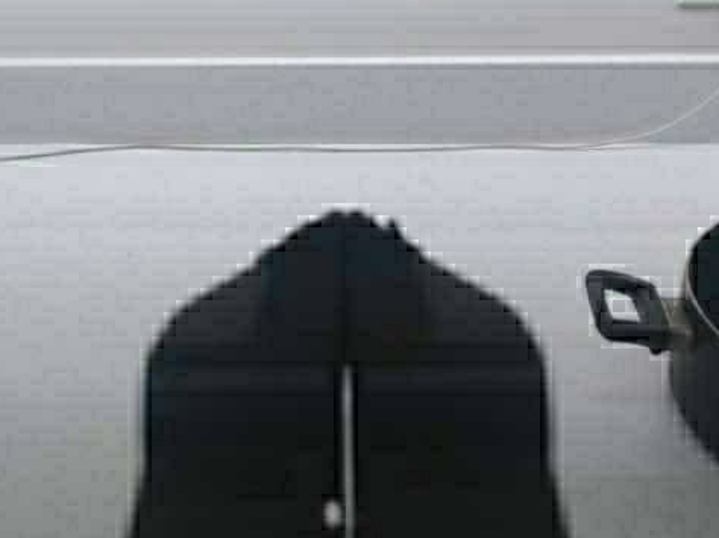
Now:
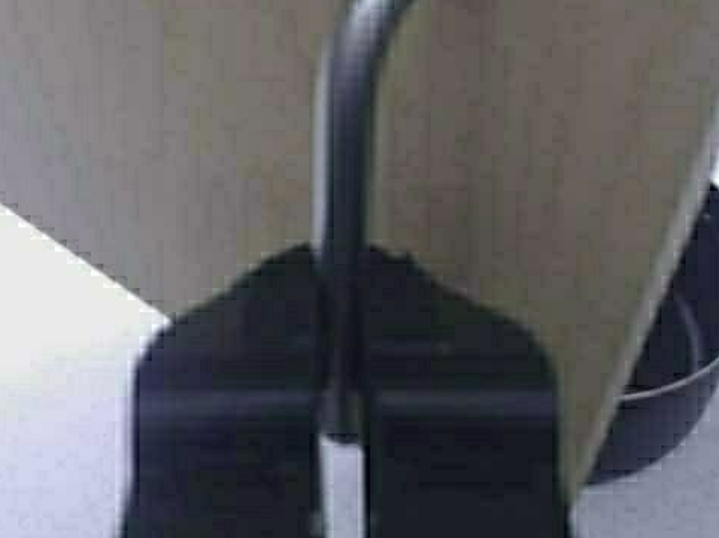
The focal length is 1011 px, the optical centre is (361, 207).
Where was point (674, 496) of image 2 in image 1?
out of view
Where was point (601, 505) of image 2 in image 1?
out of view
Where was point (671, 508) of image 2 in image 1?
out of view
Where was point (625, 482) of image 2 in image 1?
out of view
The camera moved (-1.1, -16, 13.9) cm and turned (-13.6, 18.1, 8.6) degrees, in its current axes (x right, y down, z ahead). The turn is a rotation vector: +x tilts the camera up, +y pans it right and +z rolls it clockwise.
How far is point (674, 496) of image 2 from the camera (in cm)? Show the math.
Same point in image 1: out of view, so can't triangulate
Depth ≈ 54.3 cm
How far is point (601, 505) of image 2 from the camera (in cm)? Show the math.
Same point in image 1: out of view, so can't triangulate
Depth ≈ 53.7 cm
